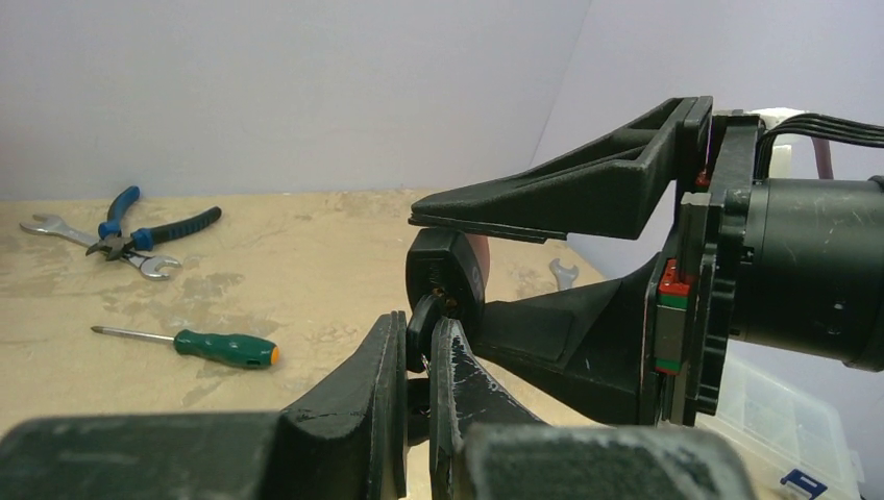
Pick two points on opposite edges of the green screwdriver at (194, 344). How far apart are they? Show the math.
Physical size ~ 16.0 cm
Endpoints: (98, 333), (278, 355)
Size in the image = sqrt((278 - 98)**2 + (355 - 333)**2) = 181 px
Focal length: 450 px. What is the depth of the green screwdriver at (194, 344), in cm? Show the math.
Distance = focal length * physical size / size in the image = 450 * 16.0 / 181 = 39.8 cm
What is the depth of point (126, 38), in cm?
47.5
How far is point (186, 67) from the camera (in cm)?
51.5
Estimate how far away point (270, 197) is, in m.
0.641
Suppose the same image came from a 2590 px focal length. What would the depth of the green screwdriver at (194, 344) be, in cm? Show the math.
Distance = focal length * physical size / size in the image = 2590 * 16.0 / 181 = 229.0 cm
